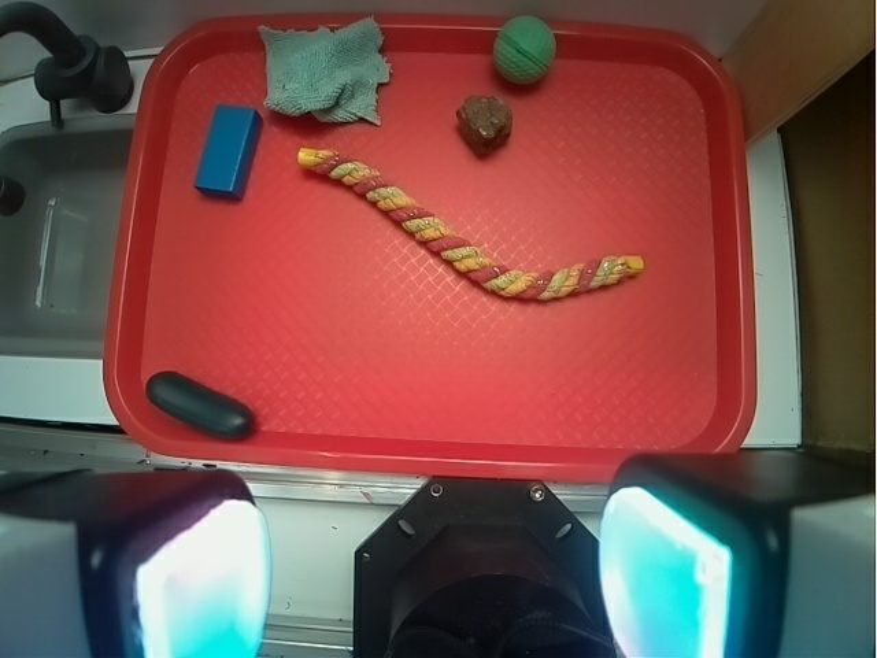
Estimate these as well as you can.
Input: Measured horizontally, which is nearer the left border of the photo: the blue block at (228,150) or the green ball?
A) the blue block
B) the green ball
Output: A)
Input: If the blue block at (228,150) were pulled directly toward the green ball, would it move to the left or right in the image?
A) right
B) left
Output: A)
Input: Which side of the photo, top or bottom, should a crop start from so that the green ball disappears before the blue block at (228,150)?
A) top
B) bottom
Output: A)
